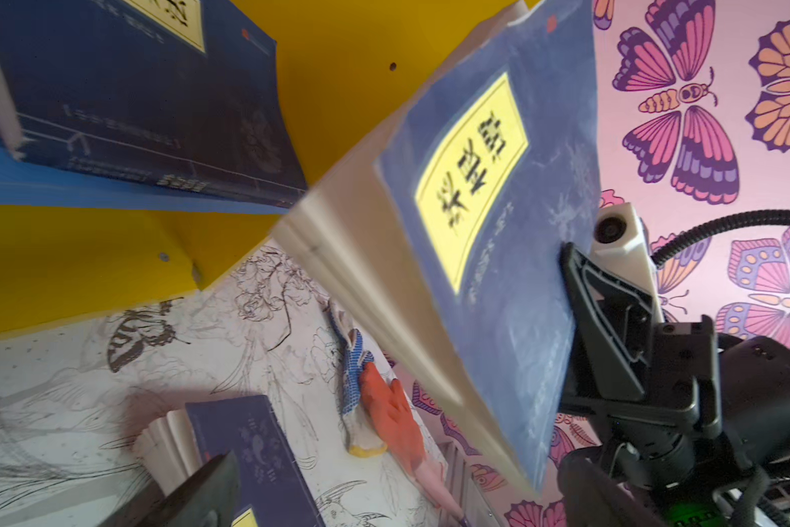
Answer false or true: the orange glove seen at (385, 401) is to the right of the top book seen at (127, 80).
True
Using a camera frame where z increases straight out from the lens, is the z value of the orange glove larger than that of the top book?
Yes
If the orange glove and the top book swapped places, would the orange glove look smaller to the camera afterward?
No
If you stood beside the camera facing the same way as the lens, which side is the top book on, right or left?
Left
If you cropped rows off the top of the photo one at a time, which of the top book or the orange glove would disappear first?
The top book
